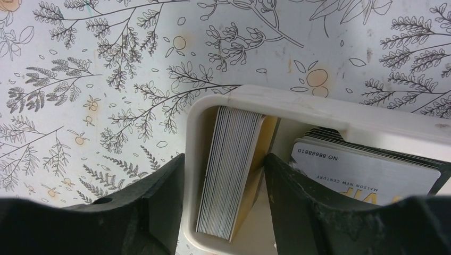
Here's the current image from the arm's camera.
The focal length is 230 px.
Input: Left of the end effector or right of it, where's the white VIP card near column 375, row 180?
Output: It's right for the white VIP card near column 375, row 180.
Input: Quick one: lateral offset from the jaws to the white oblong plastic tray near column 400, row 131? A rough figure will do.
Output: Probably 0.07 m to the right.
